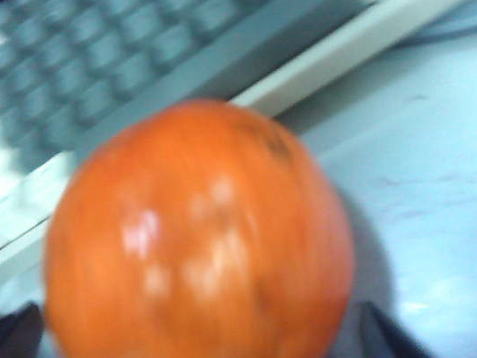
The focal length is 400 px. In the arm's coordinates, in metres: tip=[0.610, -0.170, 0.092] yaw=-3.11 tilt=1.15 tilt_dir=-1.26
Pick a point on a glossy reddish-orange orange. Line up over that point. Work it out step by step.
Glossy reddish-orange orange: pixel (199, 232)
Where the gripper would land: (198, 307)
Gap right in the picture ≈ 0.015 m
Gap up in the picture ≈ 0.009 m
Picture right, in the arm's axes = (cos(yaw), sin(yaw)) = (cos(-3.11), sin(-3.11)) = (-1.000, -0.032)
Picture up, in the arm's axes = (-sin(yaw), cos(yaw)) = (0.032, -1.000)
Move = gap right × picture right + gap up × picture up = 0.015 × (-1.000, -0.032) + 0.009 × (0.032, -1.000) = (-0.015, -0.009) m
Target = tip + move = (0.610, -0.170) + (-0.015, -0.009) = (0.595, -0.179) m
Distance to move = √((-0.015)² + (-0.009)²) = 0.017 m
Lined up to begin with (within 0.02 m)? 0.017 < 0.02, so yes
